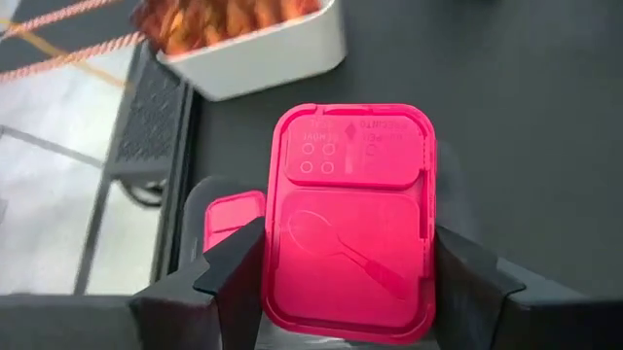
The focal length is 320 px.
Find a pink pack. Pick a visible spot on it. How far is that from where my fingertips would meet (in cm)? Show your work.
Where the fingertips would meet: pixel (343, 233), depth ≈ 11.0 cm
Pink pack: pixel (348, 283), depth ≈ 8.3 cm
Forward = object depth − fingertip depth = 8.3 − 11.0 = -2.7 cm
Right of the fingertips ≈ -0.1 cm
Down from the fingertips ≈ 0.9 cm
Distance = √(forward² + right² + down²) = √((-2.7)² + (-0.1)² + 0.9²) = 2.8 cm
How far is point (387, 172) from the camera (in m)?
0.084
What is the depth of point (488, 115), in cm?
28.9
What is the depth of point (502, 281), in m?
0.061
